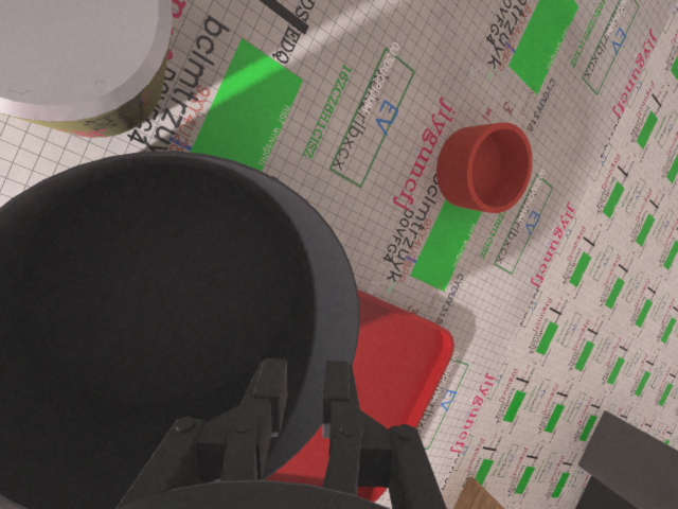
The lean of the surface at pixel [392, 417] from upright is 90°.
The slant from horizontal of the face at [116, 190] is 0°.
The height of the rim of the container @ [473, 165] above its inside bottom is 1.1 inches.
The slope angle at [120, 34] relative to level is 0°.
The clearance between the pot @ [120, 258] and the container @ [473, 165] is 5.1 inches.
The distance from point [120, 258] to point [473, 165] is 10.3 inches.
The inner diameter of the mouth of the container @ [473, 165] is 2.3 inches.
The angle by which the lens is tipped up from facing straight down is 29°.
